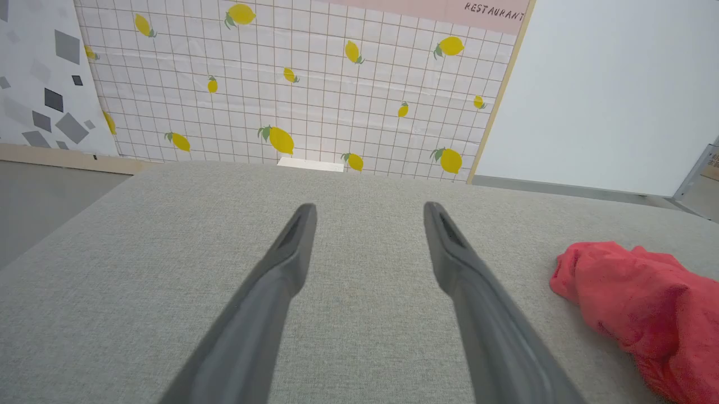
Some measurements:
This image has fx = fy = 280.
farther from camera: the garment at (646, 308) or the point at (564, 303)? Format: JSON
=> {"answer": "point at (564, 303)"}
which of the point at (437, 246) and the point at (249, 111) does the camera see from farther away
Format: JSON
=> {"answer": "point at (249, 111)"}
The point at (514, 139) is less than 50 centimetres from camera, true? Format: JSON
=> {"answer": false}
How much farther off is the point at (557, 173) than the point at (196, 181)? Report lengths in centimeters. Format: JSON
=> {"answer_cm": 79.5}
